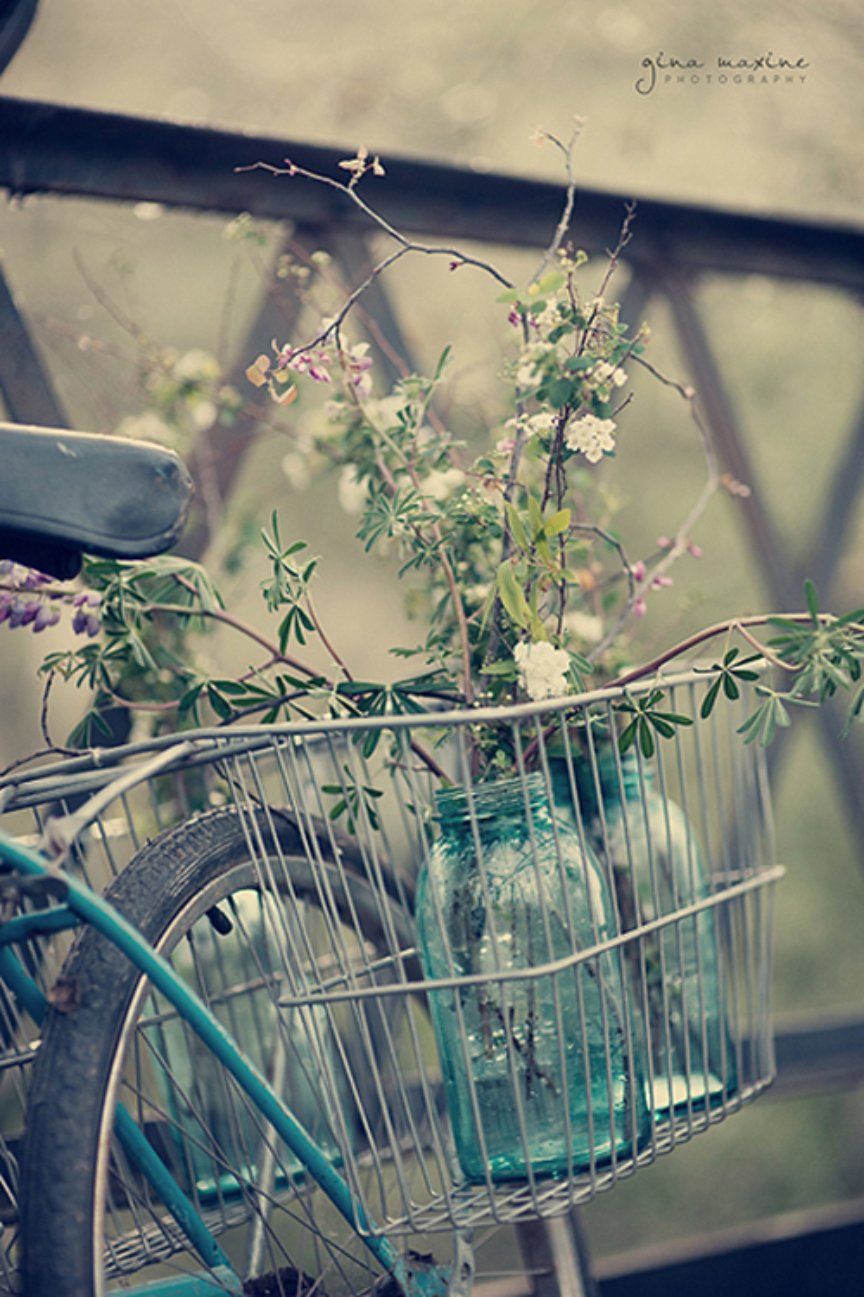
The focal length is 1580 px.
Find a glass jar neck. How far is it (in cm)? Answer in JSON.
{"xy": [493, 802], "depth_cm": 95.0}
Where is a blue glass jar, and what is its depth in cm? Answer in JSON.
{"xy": [524, 1024], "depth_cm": 93.5}
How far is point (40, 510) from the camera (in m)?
0.835
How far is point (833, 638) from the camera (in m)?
0.903
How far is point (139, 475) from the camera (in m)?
0.860
